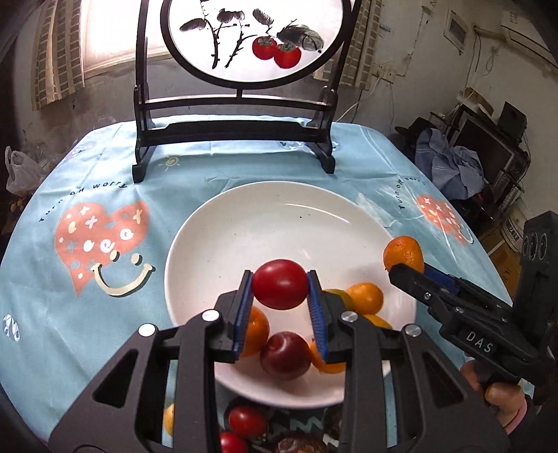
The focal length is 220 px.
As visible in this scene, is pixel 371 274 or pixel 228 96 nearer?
pixel 371 274

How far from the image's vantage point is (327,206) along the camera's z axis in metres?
0.284

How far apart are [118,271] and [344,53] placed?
1.543 ft

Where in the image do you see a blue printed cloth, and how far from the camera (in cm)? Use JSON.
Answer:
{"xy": [105, 195], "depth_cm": 24.2}

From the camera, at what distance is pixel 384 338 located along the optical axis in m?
0.066

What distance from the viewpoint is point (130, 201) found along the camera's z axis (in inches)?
9.62

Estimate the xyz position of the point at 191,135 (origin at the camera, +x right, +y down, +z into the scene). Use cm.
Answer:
(-15.5, -15.1, 33.5)

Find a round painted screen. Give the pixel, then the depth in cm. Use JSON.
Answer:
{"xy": [241, 38], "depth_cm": 24.2}

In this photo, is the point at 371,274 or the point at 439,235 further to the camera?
the point at 439,235

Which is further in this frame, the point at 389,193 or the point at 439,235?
the point at 389,193

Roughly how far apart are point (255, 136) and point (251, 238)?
0.718 ft

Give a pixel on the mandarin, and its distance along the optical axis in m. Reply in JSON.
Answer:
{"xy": [403, 252], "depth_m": 0.151}

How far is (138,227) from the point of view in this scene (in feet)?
0.736

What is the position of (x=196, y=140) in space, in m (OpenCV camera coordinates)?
(-0.148, -0.144, 0.346)

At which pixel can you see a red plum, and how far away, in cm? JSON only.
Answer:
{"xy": [280, 284], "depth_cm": 10.3}

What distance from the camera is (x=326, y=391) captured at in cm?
12.6

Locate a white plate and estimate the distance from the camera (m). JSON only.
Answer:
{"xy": [272, 223], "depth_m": 0.265}

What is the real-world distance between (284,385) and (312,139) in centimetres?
41.0

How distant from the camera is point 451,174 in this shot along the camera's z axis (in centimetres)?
75.6

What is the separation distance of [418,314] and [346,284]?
0.357 ft

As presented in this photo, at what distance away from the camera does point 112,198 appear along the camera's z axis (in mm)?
241

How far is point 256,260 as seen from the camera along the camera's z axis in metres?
0.225
